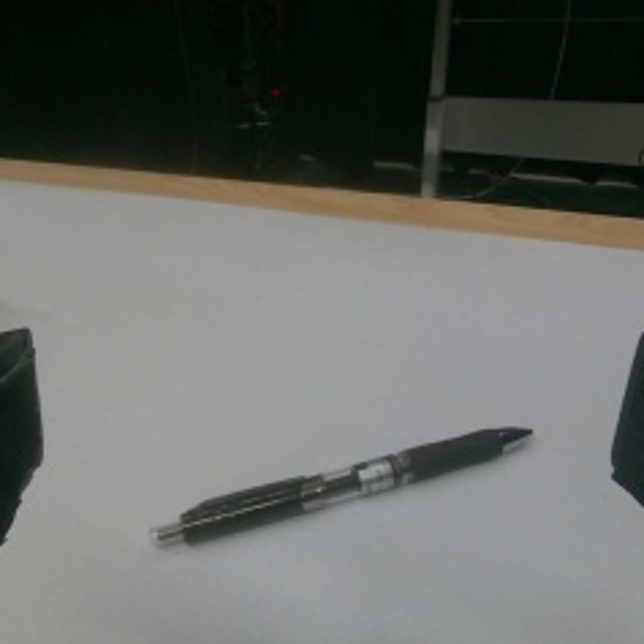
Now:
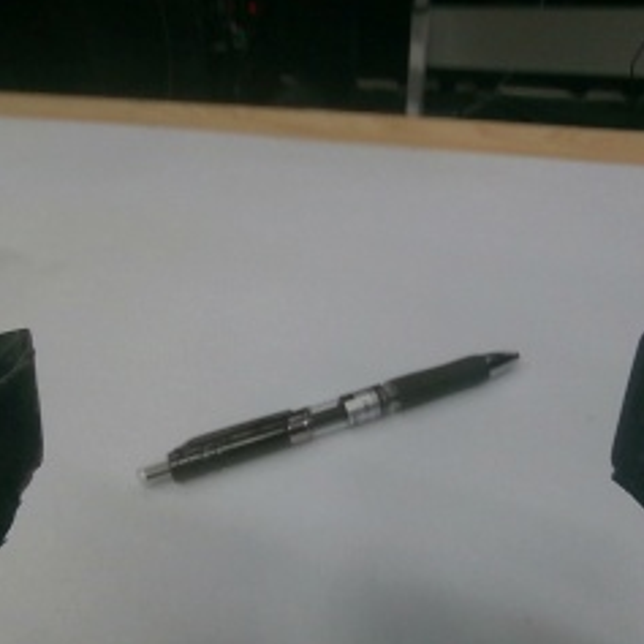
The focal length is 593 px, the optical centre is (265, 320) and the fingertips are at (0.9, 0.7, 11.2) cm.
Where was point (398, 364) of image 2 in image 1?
[411, 436]
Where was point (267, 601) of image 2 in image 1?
out of view
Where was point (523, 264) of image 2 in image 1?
[534, 342]
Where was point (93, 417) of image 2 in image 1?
[108, 474]
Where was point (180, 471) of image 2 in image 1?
[192, 533]
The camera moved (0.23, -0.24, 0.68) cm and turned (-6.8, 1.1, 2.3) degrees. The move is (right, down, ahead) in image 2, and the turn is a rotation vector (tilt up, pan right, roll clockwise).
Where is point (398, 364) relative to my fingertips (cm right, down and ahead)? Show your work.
Match in image 1: (411, 436)
Lens distortion: small
With the camera's turn undone = (411, 436) rotated by (6.8, -1.1, -2.3) degrees = (400, 358)
Disparity in y = 358 - 364 = -6 px, too small to triangulate
Depth ≈ 24.1 cm
Right of the camera = (x - centre x) · depth / focal length = (398 - 265) · 24.1 / 593 = 5.4 cm
Down from the camera = (y - centre y) · depth / focal length = (364 - 320) · 24.1 / 593 = 1.8 cm
From the fingertips = (right, down, depth) - fingertips = (5.4, 1.8, 24.1) - (0.9, 0.7, 11.2) = (4.5, 1.1, 12.9) cm
Would the fingertips close on that exact spot? no
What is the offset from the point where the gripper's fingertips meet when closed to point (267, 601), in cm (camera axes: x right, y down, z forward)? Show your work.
Match in image 1: out of view, so can't triangulate
Depth ≈ 17.3 cm
Right of the camera = (x - centre x) · depth / focal length = (267 - 265) · 17.3 / 593 = 0.1 cm
Down from the camera = (y - centre y) · depth / focal length = (601 - 320) · 17.3 / 593 = 8.2 cm
From the fingertips = (right, down, depth) - fingertips = (0.1, 8.2, 17.3) - (0.9, 0.7, 11.2) = (-0.8, 7.5, 6.1) cm
Would the fingertips close on that exact spot? no
